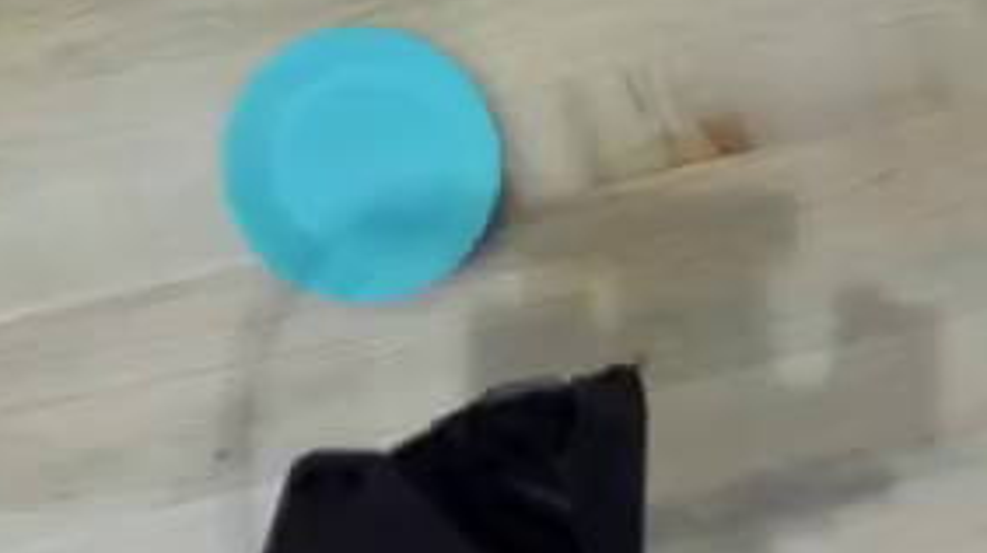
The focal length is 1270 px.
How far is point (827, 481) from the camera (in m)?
0.557
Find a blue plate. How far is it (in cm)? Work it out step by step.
Pixel: (362, 134)
Endpoints: (225, 166), (498, 166)
Apparent size = 498 − 225 = 273 px
True size ≈ 11.4 cm
Depth = focal length × true size / apparent size = 1270 × 11.4 / 273 = 53.0 cm
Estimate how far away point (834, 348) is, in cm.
55.7
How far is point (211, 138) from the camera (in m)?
0.539
